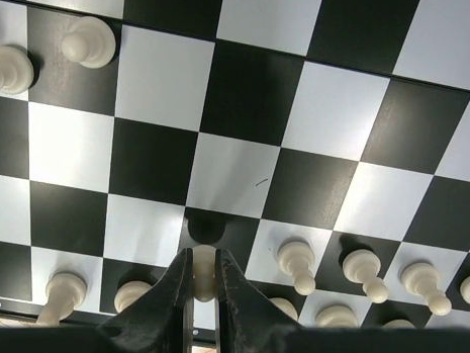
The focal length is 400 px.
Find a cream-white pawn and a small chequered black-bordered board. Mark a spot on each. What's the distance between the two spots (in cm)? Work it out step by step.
Cream-white pawn: at (419, 277), depth ≈ 17.2 cm
Small chequered black-bordered board: at (330, 105), depth ≈ 14.3 cm
Gap across the image ≈ 8.3 cm
Depth gap = 17.2 - 14.3 = 2.9 cm
Total distance = √(gap across the image² + depth gap²) = √(8.3² + 2.9²) = 8.8 cm
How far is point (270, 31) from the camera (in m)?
0.132
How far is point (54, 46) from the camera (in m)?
0.134
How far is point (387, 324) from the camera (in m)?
0.192
